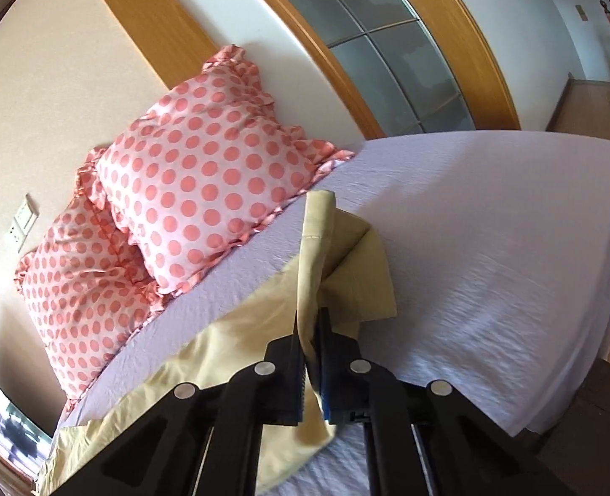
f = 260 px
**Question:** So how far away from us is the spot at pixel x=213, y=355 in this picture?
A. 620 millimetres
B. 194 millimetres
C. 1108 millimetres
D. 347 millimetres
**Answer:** B.

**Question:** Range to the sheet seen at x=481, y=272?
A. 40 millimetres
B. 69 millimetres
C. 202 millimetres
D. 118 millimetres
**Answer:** D.

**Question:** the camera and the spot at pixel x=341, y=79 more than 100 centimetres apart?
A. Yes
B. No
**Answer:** B.

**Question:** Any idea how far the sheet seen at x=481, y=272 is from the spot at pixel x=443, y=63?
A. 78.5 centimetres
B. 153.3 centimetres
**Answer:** B.

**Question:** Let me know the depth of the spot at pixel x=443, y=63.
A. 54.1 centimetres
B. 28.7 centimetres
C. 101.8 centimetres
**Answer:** C.

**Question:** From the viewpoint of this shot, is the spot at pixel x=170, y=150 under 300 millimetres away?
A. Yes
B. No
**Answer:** B.

